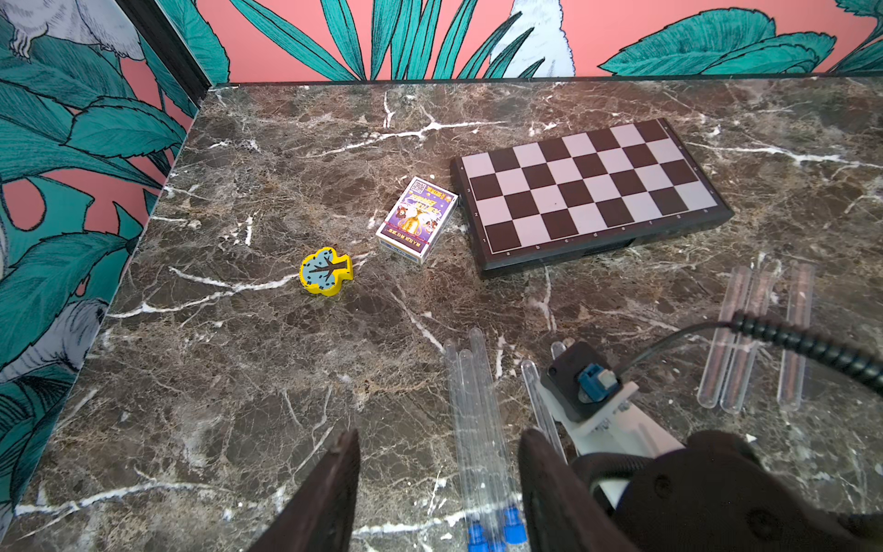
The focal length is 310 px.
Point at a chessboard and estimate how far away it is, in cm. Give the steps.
Position in the image: (590, 192)
Opposite edges: (467, 216), (701, 170)
Size in the image = sqrt((701 - 467)**2 + (216 - 170)**2) = 238 px
Real size ~ 27.9 cm
Depth = focal length * real size / size in the image = 310 * 27.9 / 238 = 36.3 cm
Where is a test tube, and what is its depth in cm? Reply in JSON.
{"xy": [792, 370], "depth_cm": 28.9}
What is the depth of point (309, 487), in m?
0.070
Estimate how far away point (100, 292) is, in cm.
37.3
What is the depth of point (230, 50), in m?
0.467
